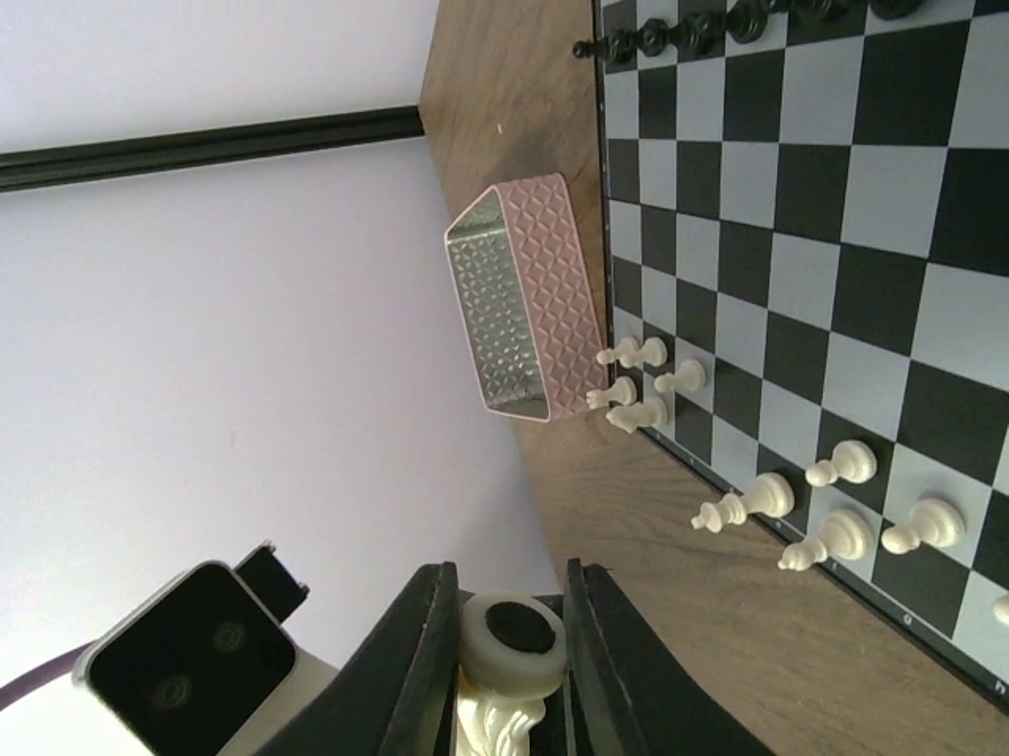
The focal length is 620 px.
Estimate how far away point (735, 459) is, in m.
0.30
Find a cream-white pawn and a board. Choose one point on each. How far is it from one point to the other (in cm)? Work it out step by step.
Cream-white pawn: at (773, 496), depth ≈ 26.4 cm
Board: at (807, 177), depth ≈ 21.8 cm
Gap across the image ≈ 12.3 cm
Depth gap = 26.4 - 21.8 = 4.6 cm
Distance = sqrt(gap across the image^2 + depth gap^2) = sqrt(12.3^2 + 4.6^2) = 13.1 cm
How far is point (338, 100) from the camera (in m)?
0.73
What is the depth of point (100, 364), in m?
0.67
